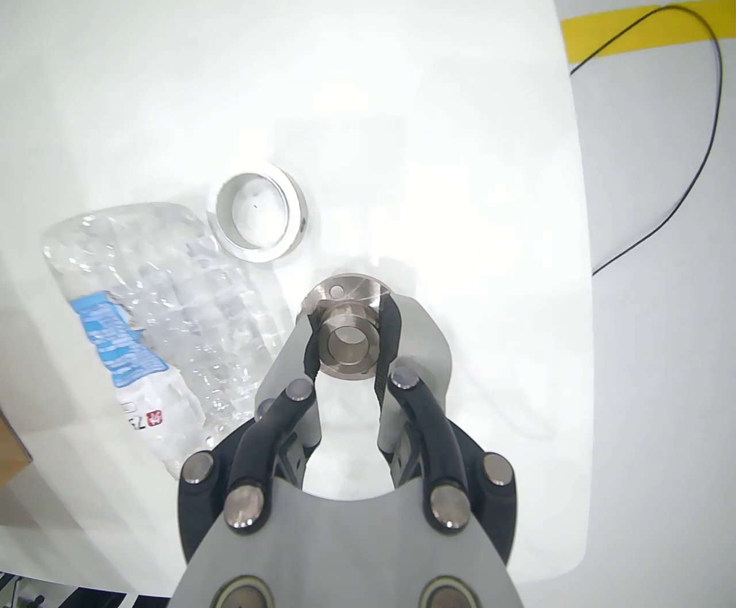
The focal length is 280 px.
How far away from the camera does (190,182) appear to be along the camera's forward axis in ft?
0.486

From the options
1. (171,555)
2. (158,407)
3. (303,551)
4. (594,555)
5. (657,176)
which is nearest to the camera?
(303,551)

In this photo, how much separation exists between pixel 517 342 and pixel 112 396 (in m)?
0.277

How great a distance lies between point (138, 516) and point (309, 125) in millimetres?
338

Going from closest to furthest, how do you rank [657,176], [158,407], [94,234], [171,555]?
[94,234], [158,407], [171,555], [657,176]

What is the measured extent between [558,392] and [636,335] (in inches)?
31.14

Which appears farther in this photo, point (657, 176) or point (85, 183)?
point (657, 176)

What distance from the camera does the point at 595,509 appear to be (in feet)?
2.740

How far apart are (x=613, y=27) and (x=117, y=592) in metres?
1.311

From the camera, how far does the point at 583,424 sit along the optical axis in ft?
0.557

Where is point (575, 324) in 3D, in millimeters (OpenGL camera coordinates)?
(119, -11, -153)

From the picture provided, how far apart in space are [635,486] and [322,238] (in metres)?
1.245

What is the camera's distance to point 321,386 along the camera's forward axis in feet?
0.588

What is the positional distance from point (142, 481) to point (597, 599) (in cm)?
150.5

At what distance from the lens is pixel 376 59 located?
0.409 ft

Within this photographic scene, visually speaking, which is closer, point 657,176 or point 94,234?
point 94,234

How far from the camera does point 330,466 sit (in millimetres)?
197

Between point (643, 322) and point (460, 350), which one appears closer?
point (460, 350)

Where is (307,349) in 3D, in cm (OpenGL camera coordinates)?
(-2.1, -1.7, -10.6)

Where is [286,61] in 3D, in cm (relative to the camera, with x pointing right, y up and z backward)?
(-3.8, 11.9, -12.8)

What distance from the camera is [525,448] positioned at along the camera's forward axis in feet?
0.585

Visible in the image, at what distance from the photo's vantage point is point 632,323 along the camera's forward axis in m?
0.683

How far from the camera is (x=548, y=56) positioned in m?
0.118
